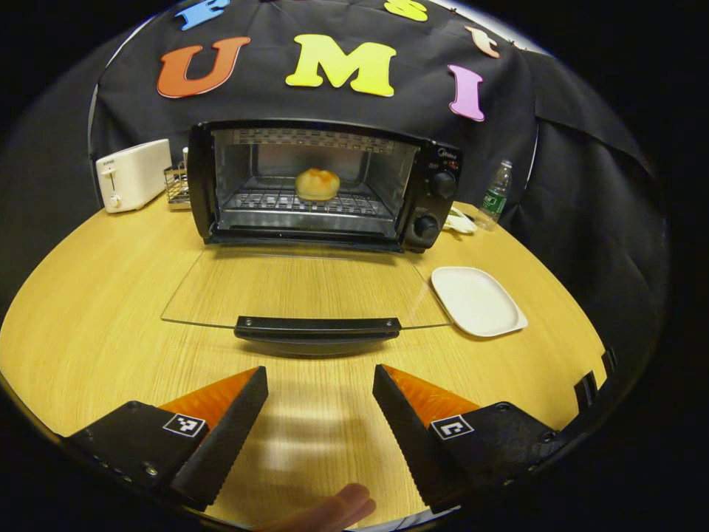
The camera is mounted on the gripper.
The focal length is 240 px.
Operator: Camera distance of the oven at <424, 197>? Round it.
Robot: Close to 27 centimeters.
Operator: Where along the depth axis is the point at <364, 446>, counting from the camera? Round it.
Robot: 12 centimeters from the camera.
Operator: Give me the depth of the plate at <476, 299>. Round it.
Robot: The plate at <476, 299> sits about 28 centimeters away.
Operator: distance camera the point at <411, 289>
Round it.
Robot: About 28 centimeters.
